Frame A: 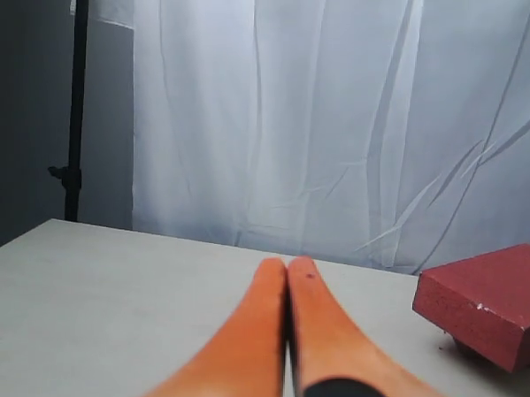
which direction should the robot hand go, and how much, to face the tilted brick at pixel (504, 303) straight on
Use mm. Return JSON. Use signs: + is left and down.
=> {"left_mm": -232, "down_mm": 215}
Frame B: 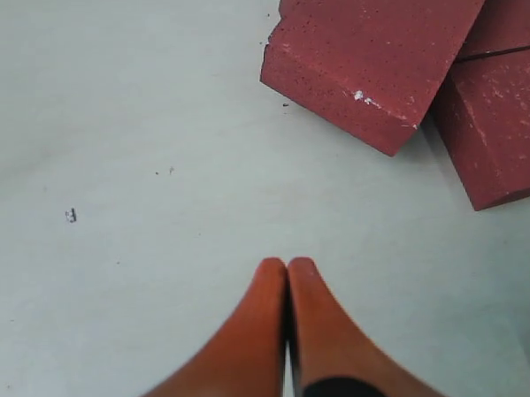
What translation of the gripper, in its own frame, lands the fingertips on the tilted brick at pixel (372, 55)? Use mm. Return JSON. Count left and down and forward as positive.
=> {"left_mm": -64, "down_mm": -43, "forward_mm": 224}
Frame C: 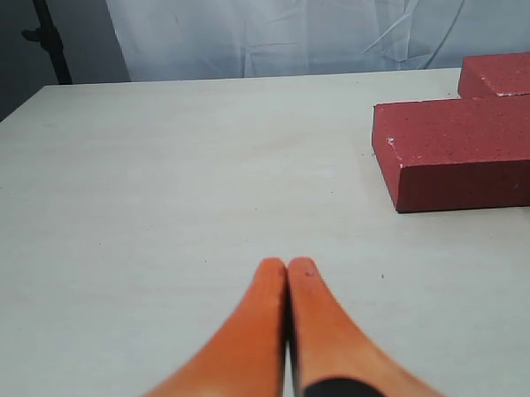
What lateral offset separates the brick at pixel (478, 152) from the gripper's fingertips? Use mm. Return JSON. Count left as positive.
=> {"left_mm": -164}
